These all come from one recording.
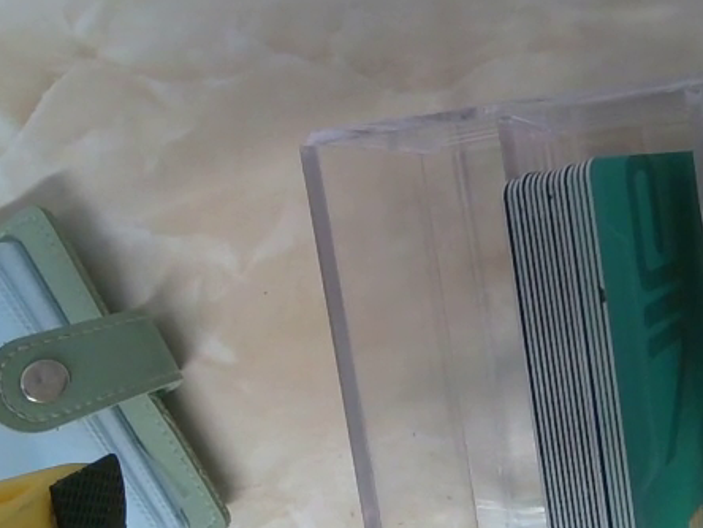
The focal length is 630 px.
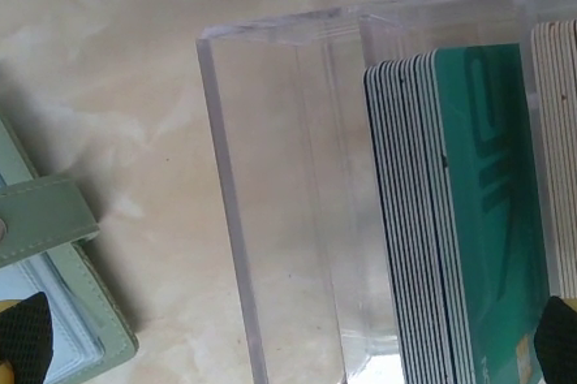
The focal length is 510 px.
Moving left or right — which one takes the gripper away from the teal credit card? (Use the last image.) left
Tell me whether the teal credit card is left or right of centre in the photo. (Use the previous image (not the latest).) right
